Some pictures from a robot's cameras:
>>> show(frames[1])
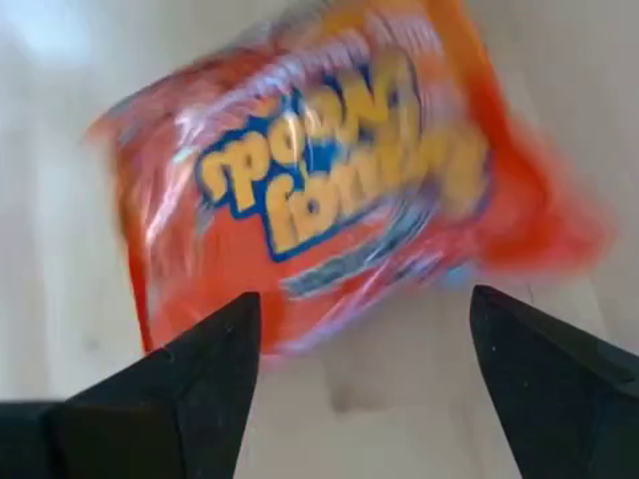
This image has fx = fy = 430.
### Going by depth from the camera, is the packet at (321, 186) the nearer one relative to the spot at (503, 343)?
no

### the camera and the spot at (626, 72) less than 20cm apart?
yes

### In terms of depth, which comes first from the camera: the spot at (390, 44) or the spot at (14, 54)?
the spot at (390, 44)

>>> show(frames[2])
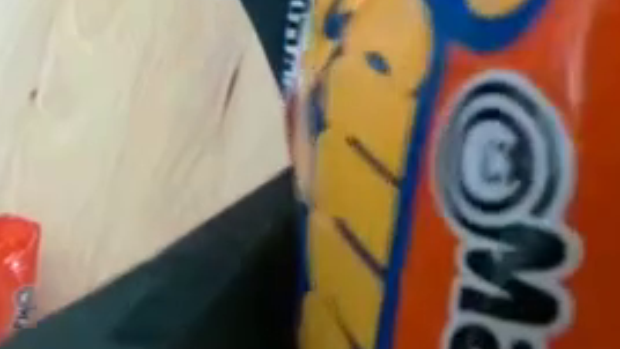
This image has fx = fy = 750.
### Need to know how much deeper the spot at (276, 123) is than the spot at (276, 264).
about 25.4cm

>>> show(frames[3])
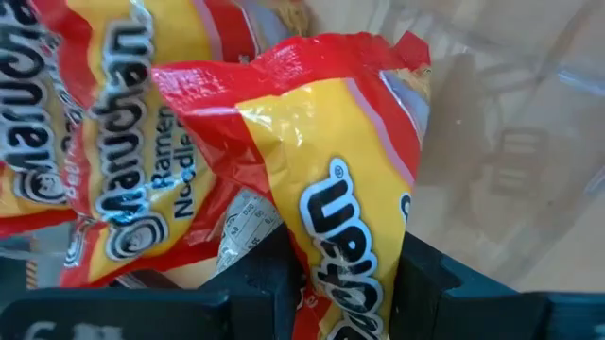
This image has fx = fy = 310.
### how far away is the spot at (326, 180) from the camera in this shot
about 6.4cm

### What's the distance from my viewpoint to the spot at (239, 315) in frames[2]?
about 7.4cm

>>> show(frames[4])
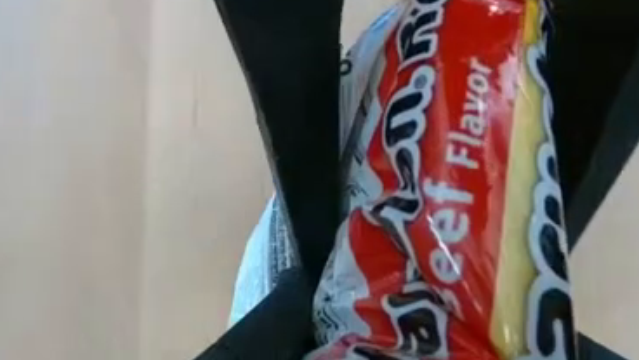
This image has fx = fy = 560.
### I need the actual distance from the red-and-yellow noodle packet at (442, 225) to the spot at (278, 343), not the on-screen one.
about 2.7cm

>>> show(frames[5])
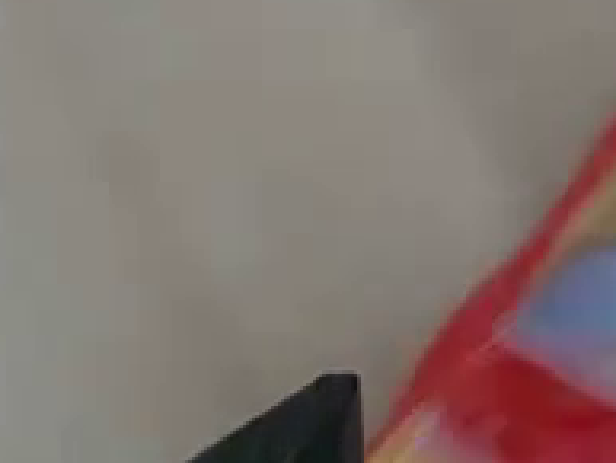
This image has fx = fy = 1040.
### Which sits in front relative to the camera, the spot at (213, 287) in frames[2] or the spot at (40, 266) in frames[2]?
the spot at (213, 287) in frames[2]

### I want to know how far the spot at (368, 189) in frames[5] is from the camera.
about 15.6cm

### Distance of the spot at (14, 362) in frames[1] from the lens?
about 20.7cm

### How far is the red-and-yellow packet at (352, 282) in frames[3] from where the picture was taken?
about 7.1cm

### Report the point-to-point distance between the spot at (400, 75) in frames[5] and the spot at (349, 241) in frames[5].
about 2.6cm

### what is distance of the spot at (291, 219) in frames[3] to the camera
about 6.6cm

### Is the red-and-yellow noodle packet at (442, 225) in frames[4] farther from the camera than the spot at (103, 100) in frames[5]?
no

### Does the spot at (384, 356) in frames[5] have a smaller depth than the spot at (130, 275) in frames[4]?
yes

